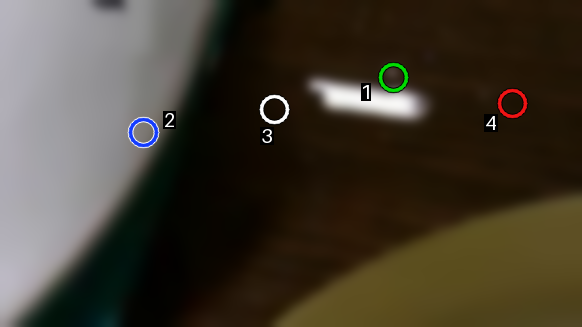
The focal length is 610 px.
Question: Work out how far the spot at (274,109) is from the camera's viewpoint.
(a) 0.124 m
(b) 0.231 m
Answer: (a) 0.124 m

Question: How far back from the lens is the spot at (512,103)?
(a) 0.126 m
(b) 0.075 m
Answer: (a) 0.126 m

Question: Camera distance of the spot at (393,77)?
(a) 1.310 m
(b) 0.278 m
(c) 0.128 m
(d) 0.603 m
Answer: (c) 0.128 m

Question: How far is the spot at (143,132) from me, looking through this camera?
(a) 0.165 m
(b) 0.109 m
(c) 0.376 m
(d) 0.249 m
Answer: (b) 0.109 m

